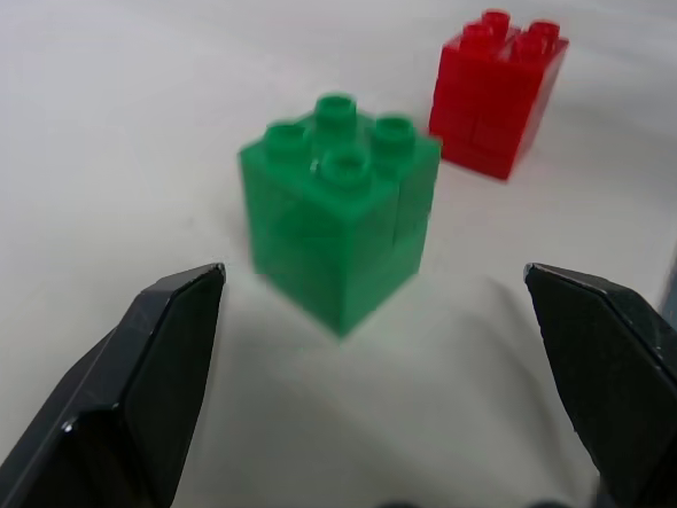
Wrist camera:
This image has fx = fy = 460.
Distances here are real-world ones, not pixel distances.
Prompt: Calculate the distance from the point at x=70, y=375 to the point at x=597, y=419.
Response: 8.2 centimeters

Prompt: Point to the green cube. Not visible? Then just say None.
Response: x=341, y=215

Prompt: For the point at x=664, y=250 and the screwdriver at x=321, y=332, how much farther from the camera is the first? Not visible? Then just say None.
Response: None

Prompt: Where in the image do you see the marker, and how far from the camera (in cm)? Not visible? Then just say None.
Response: None

